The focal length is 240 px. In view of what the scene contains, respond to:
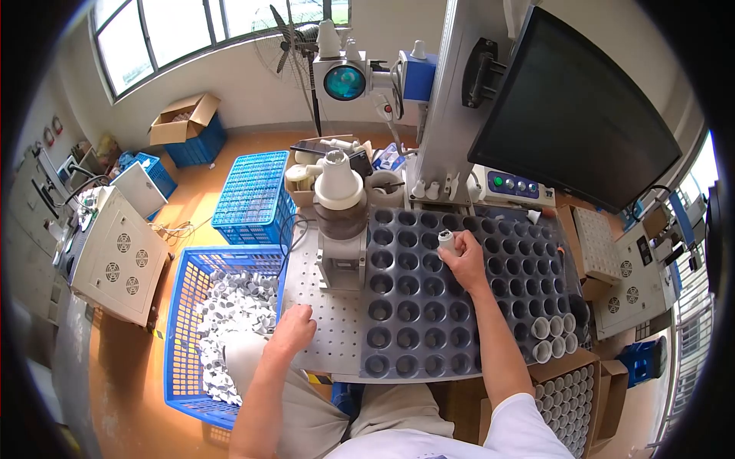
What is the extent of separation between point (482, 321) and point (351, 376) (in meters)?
0.292

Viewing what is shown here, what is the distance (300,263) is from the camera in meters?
0.528

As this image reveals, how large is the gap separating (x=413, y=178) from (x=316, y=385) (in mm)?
1086

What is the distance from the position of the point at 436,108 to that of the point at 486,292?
366 mm

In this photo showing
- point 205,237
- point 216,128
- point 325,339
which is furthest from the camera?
point 216,128

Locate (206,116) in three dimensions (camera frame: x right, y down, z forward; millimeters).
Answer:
(-1489, -1143, 1580)

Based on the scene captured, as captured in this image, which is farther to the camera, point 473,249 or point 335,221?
point 473,249

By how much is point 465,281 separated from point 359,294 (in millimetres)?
226

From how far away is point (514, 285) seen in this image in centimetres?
46.7

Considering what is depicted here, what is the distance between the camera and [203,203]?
1.739 meters

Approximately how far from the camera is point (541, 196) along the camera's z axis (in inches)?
25.18

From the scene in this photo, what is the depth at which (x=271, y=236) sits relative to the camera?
1271 millimetres

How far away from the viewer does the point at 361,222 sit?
1.116ft

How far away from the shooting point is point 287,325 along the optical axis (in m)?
0.360

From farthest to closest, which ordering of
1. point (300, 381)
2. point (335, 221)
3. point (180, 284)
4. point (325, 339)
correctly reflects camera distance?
point (180, 284) → point (325, 339) → point (300, 381) → point (335, 221)

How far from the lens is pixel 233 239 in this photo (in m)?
1.344

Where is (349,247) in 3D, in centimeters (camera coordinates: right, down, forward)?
(-2.8, 1.2, 38.2)

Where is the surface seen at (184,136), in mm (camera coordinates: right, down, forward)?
(-1620, -919, 1459)

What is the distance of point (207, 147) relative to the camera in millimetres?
1807

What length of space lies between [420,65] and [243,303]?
48.71 inches

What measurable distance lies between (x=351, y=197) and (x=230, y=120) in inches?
93.46
